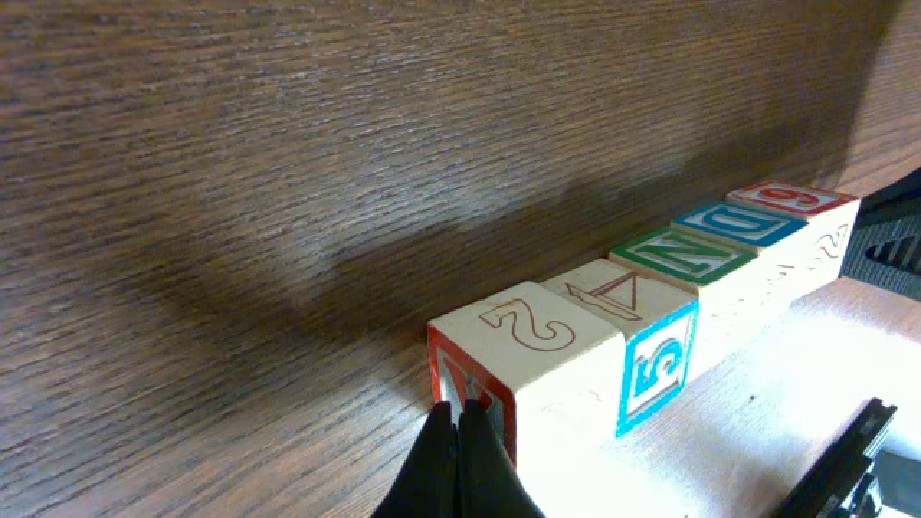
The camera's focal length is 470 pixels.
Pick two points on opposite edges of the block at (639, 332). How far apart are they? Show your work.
Actual size: about 4.0 cm
Opposite edges: (603, 259), (672, 398)
Size in pixels = sqrt((672 - 603)^2 + (398 - 259)^2) = 155 px
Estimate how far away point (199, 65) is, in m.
0.066
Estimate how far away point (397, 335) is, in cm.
10.1
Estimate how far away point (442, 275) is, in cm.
10.3
